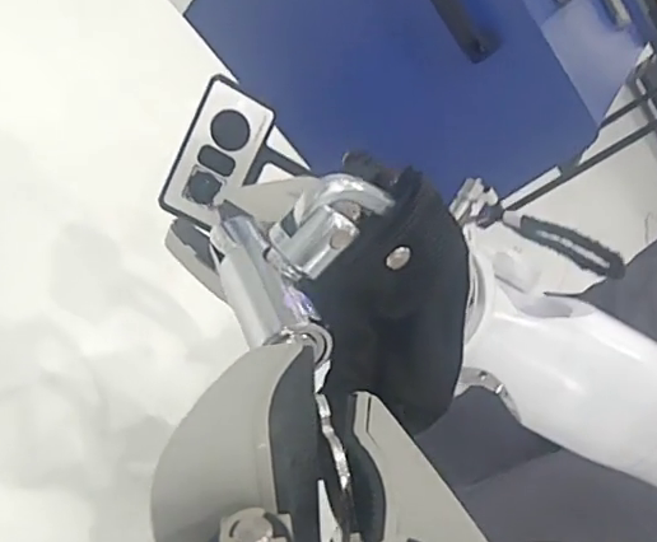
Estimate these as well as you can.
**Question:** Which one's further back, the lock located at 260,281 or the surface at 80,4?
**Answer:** surface at 80,4

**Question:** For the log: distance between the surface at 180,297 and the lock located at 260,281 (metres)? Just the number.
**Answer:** 0.294

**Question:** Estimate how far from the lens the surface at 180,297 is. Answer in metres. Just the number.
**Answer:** 0.429

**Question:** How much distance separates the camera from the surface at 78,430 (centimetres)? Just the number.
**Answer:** 33.9

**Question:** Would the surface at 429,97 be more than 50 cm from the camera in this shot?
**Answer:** Yes

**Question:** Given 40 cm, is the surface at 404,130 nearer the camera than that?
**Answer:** No

